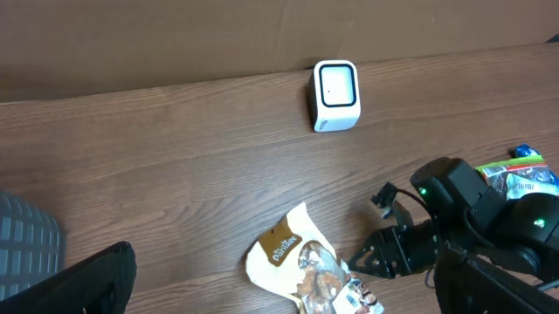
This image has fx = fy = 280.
How much reach is still needed along the approach axis to get level with the grey bin seen at (x=31, y=235) in cm?
Approx. 20.8cm.
sideways offset the grey bin seen at (x=31, y=235) vs gripper
I need it in cm.
32.1cm to the left, more or less.
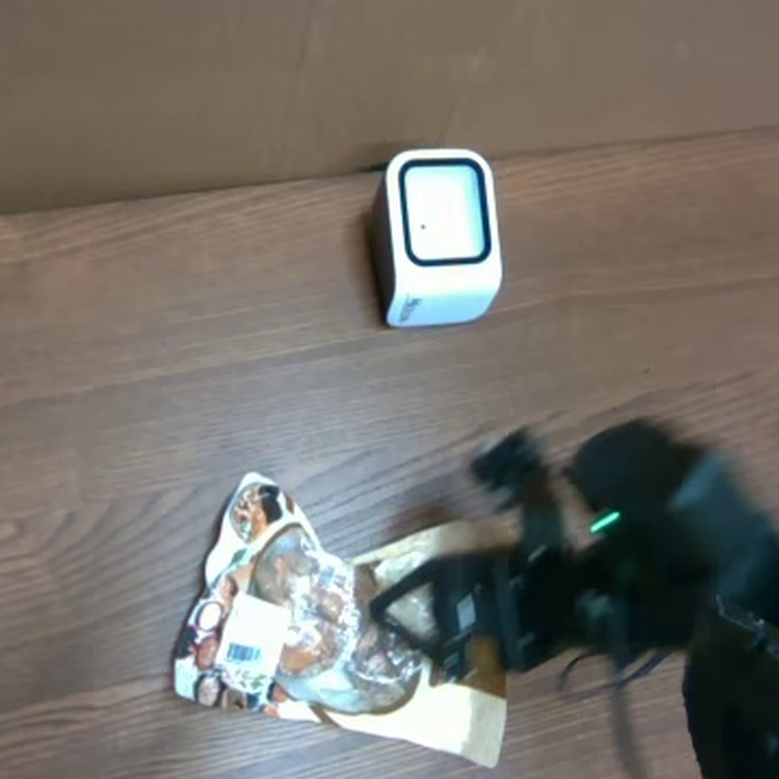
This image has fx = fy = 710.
How much reach is still needed along the approach axis to get level with the barcode seen at (x=245, y=652) in cm?
Approx. 28.2cm.
sideways offset the barcode seen at (x=245, y=652) vs gripper
I need it in cm.
4.2cm to the left, more or less.
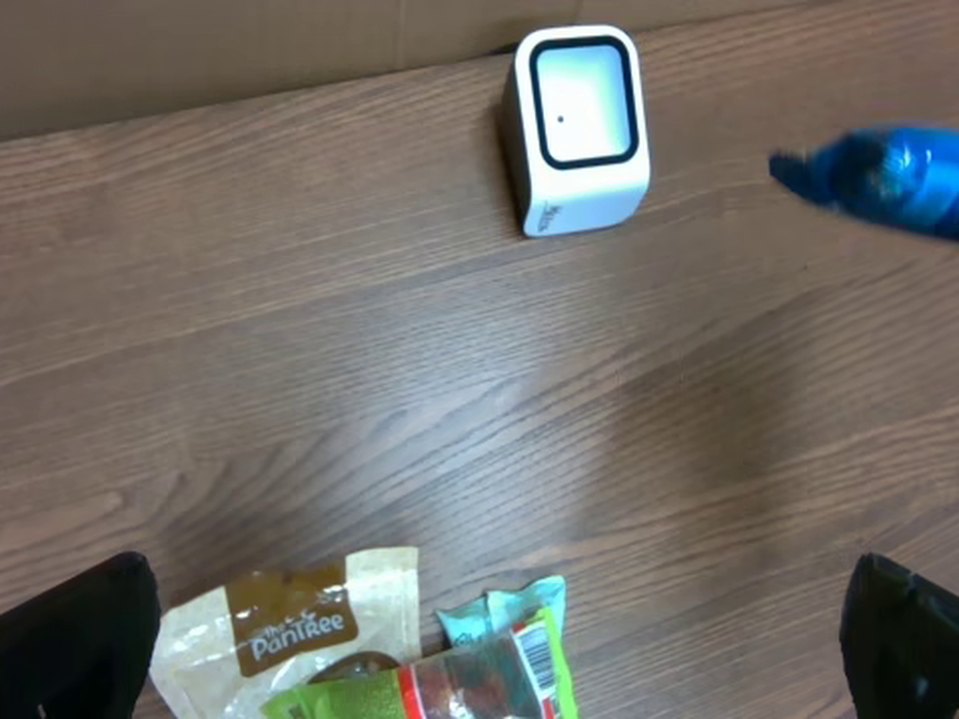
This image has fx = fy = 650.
How much reach is still needed along the approach axis to get level with the white barcode seen at (x=534, y=640) in cm?
Approx. 19.8cm.
sideways offset the white box-shaped scanner seen at (x=574, y=128) vs gripper
I need it in cm.
5.6cm to the right, more or less.
